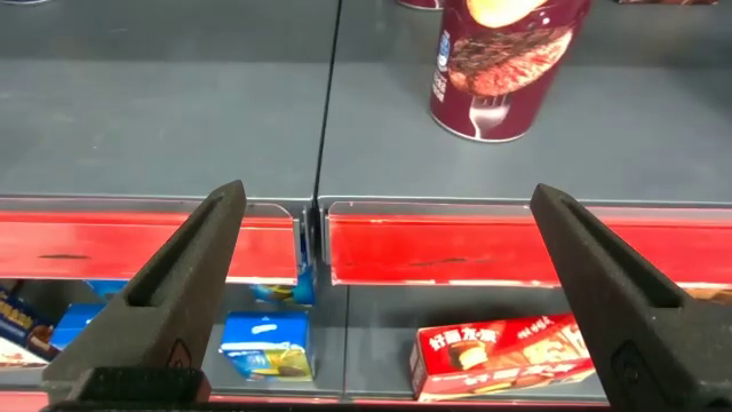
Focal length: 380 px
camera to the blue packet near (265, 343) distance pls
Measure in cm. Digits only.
42.0
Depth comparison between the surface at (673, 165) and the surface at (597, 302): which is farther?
surface at (673, 165)
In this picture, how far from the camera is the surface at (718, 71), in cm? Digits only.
26.8
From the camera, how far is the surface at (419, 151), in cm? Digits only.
21.5
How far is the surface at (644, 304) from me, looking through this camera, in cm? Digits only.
7.7
